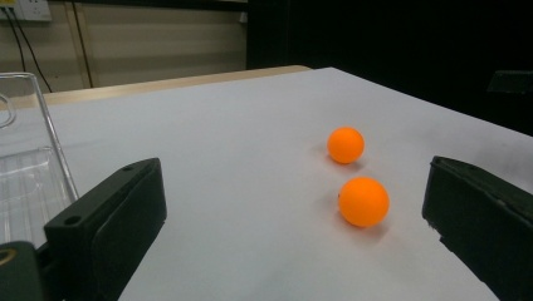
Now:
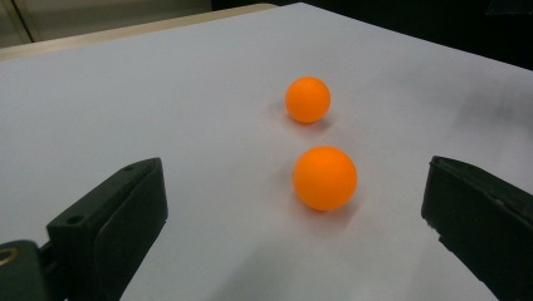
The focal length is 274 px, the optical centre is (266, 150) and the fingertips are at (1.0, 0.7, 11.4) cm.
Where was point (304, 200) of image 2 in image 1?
[347, 217]
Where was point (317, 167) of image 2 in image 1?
[359, 190]
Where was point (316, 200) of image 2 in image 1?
[357, 217]
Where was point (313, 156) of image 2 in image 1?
[355, 183]
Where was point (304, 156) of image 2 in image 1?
[347, 183]
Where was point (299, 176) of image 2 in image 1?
[344, 197]
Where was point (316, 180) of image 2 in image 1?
[358, 200]
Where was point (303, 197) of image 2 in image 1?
[346, 214]
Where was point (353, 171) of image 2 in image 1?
[387, 197]
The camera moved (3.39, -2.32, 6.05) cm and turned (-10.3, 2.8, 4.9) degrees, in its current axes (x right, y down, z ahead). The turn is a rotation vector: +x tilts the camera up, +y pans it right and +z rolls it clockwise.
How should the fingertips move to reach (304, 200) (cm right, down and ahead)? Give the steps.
Same point in image 1: (347, 217)
Lens distortion: small
With the camera's turn undone = (347, 217) rotated by (10.3, -2.8, -4.9) degrees = (334, 160)
Disparity in y = 160 - 200 = -40 px
Pixels from centre = 160 - 150 = 10 px
Depth = (focal length × move down - pixels from centre × move ahead) / disparity = (274 × (-2.32) - 10 × 6.05) / (-40) = (-635.68 - 60.5) / (-40) = -696.18 / (-40) = 17.4 cm
Right of the camera = (x - centre x) × depth / focal length = (304 - 266) × 17.4 / 274 = 2.4 cm
Down from the camera = (y - centre y) × depth / focal length = (200 - 150) × 17.4 / 274 = 3.2 cm
From the fingertips = (right, down, depth) - fingertips = (2.4, 3.2, 17.4) - (1.0, 0.7, 11.4) = (1.4, 2.5, 6.0) cm
Between the fingers? no
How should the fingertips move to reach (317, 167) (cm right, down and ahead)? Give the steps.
Same point in image 1: (359, 190)
Lens distortion: small
With the camera's turn undone = (359, 190) rotated by (10.3, -2.8, -4.9) degrees = (345, 133)
Disparity in y = 133 - 167 = -34 px
Pixels from centre = 133 - 150 = -17 px
Depth = (focal length × move down - pixels from centre × move ahead) / disparity = (274 × (-2.32) - (-17) × 6.05) / (-34) = (-635.68 - (-102.85)) / (-34) = -532.83 / (-34) = 15.7 cm
Right of the camera = (x - centre x) × depth / focal length = (317 - 266) × 15.7 / 274 = 2.9 cm
Down from the camera = (y - centre y) × depth / focal length = (167 - 150) × 15.7 / 274 = 1.0 cm
From the fingertips = (right, down, depth) - fingertips = (2.9, 1.0, 15.7) - (1.0, 0.7, 11.4) = (1.9, 0.3, 4.3) cm
Between the fingers? no
